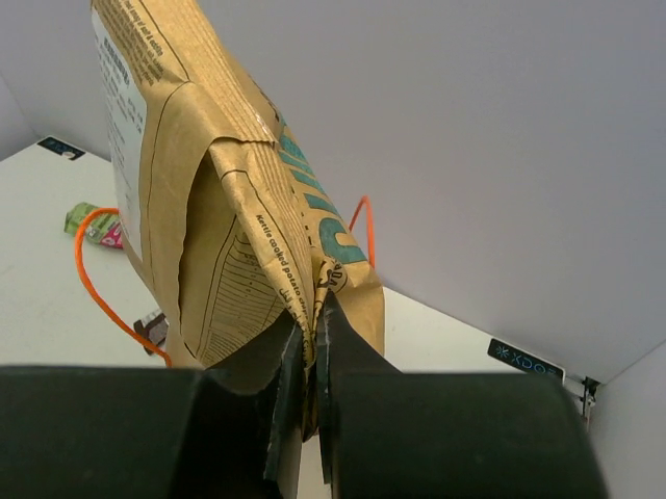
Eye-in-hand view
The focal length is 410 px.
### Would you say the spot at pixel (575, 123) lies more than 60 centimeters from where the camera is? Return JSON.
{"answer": false}

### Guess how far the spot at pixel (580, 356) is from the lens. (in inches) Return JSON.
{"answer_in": 23.0}

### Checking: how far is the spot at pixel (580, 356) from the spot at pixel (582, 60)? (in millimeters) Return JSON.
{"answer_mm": 414}

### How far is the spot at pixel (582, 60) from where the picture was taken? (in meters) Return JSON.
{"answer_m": 0.358}

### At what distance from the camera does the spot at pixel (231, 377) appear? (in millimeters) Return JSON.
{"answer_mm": 72}

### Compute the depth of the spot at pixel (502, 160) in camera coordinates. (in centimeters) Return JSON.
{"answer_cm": 45.2}

